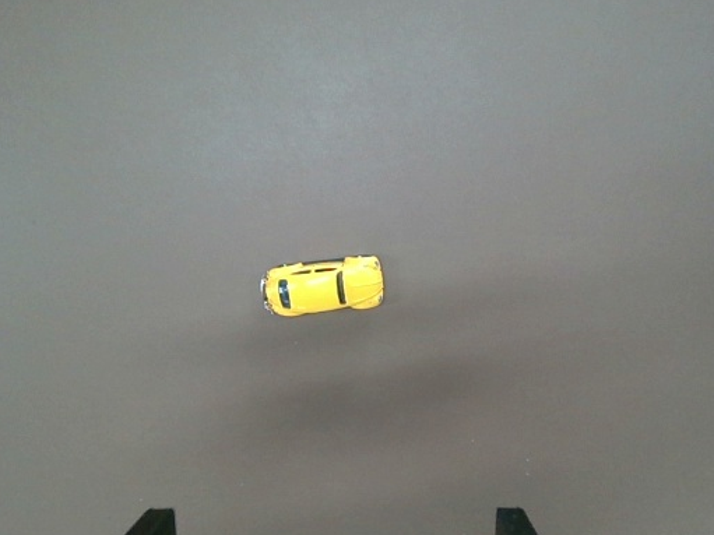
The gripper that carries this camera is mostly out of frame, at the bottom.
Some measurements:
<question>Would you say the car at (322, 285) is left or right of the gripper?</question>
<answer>left</answer>
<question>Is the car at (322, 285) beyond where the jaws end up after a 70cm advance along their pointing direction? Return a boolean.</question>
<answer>false</answer>
